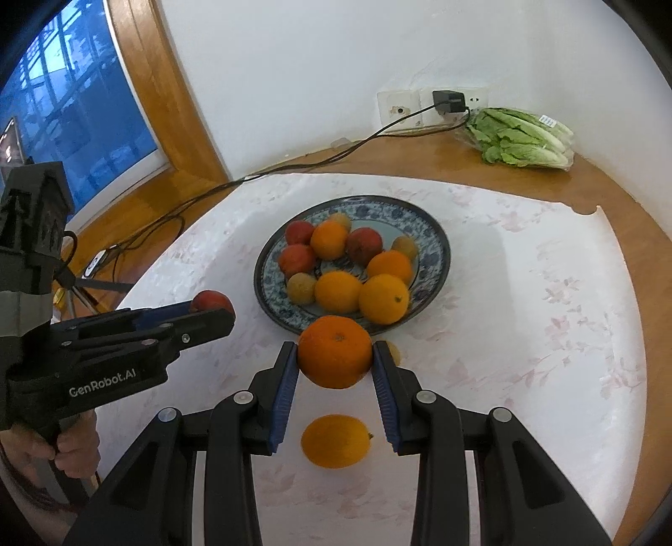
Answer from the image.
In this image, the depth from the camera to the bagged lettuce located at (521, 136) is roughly 286 mm.
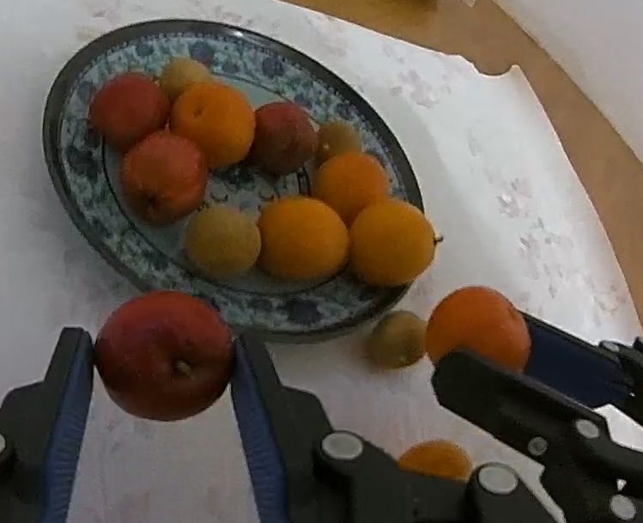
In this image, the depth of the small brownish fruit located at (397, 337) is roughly 207 mm.
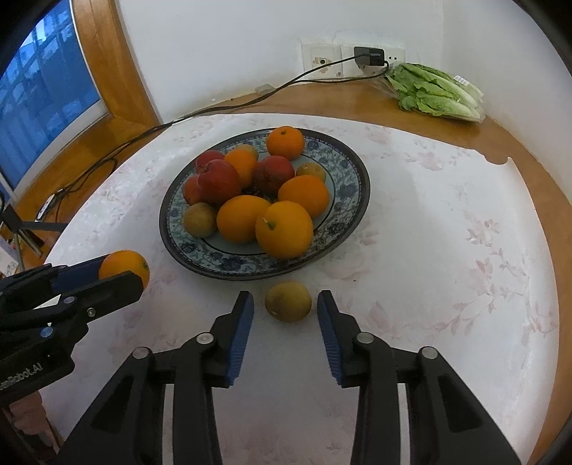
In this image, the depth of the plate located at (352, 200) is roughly 154 mm.
